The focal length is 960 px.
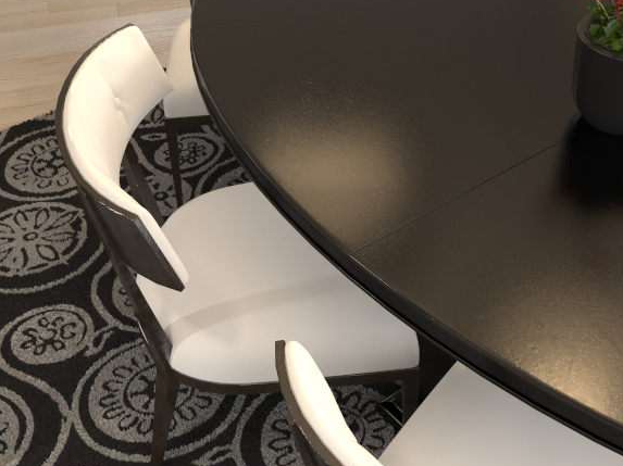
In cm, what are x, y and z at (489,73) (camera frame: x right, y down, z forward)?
(34, -31, 184)

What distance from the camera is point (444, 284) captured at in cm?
140

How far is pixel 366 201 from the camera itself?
5.09 feet

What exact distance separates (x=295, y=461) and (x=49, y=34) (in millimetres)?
2125

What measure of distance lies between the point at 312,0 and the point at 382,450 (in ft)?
3.24

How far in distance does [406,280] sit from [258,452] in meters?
0.85

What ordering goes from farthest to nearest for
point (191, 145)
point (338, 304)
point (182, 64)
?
point (191, 145) → point (182, 64) → point (338, 304)

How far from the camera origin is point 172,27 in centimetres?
357

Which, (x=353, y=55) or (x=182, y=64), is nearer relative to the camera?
(x=353, y=55)

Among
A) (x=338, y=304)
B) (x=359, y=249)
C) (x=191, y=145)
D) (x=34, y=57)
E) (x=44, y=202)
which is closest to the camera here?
(x=359, y=249)

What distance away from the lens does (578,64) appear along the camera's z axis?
5.34 ft

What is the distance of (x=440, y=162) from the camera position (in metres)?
1.63

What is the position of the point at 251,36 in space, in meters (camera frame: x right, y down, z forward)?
(-0.12, -0.40, 1.96)

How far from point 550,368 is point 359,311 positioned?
599 mm

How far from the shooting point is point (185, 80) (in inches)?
97.6

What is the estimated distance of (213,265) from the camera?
1943mm

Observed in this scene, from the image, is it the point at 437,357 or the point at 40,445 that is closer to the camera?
the point at 437,357

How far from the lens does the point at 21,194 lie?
2814mm

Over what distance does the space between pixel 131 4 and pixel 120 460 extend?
7.02ft

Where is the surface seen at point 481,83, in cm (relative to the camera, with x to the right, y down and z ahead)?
(32, -28, 181)

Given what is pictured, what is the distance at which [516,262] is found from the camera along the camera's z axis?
1.43 m

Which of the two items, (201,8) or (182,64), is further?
(182,64)

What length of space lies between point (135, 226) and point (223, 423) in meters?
0.80
